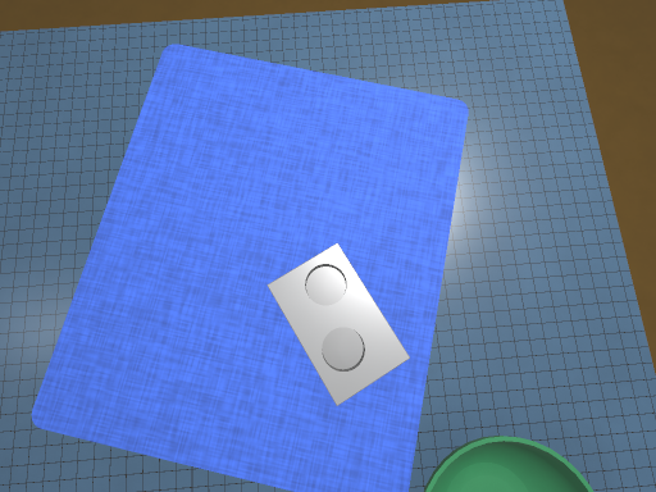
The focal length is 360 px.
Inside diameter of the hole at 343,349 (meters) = 0.028
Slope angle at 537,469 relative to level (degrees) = 48
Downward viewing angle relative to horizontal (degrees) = 78
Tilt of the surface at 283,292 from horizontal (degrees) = 0
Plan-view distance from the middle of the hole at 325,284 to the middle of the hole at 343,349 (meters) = 0.044
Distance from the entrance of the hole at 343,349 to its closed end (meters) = 0.011
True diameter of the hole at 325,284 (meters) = 0.028
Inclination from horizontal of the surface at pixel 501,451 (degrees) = 46
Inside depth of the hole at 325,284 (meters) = 0.013
